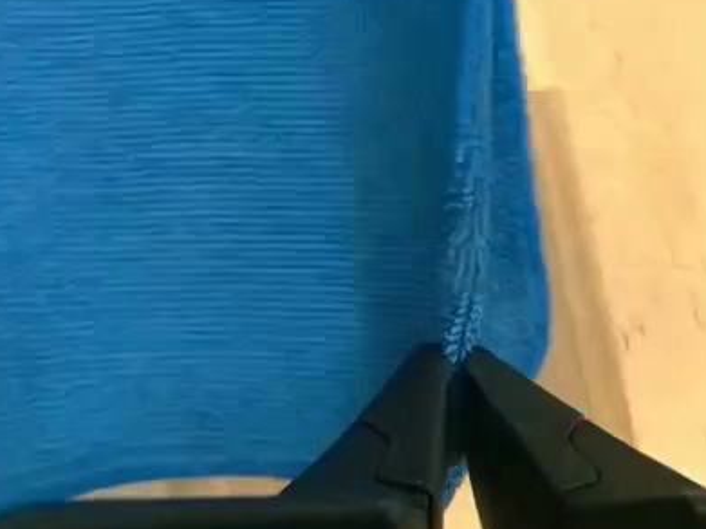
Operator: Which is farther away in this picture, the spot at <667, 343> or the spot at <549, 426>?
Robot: spot at <667, 343>
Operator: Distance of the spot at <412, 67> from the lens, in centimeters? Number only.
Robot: 12.5
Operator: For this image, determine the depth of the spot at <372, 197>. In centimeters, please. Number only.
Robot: 12.6
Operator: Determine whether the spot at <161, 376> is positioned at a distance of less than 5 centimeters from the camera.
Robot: Nope
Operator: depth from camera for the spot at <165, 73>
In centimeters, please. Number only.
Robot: 12.9
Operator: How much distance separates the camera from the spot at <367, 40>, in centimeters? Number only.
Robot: 12.6
